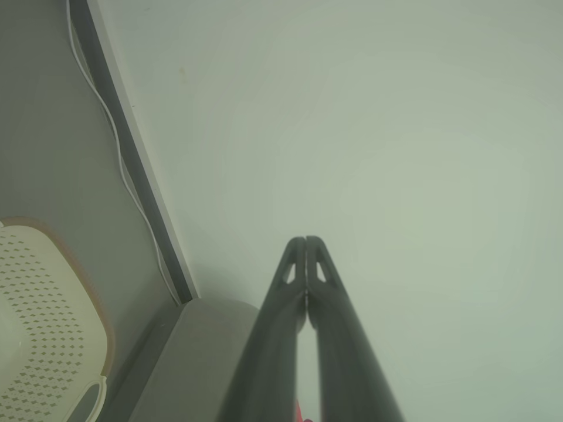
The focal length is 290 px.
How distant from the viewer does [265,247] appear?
85.6 cm

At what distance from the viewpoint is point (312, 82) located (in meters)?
0.626

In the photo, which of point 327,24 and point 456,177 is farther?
point 456,177

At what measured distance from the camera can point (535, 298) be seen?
0.783 meters

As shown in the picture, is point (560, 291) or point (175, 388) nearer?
point (175, 388)

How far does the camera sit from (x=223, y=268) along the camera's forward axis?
92.0 centimetres

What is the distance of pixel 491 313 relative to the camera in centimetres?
83.5

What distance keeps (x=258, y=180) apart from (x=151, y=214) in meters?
0.334

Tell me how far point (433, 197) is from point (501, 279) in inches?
14.71

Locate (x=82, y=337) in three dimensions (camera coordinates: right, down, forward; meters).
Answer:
(-0.321, 0.206, 0.472)

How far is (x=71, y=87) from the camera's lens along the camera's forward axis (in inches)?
24.71

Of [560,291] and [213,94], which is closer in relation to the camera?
[213,94]

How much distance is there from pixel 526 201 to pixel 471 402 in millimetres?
942

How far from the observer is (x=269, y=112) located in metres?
0.671

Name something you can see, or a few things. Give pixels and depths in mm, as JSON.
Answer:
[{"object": "basket", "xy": [11, 316], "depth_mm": 455}]

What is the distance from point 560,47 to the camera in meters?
0.508

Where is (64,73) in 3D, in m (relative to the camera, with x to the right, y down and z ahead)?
(-0.438, -0.278, 0.610)

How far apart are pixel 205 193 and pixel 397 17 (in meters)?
0.603
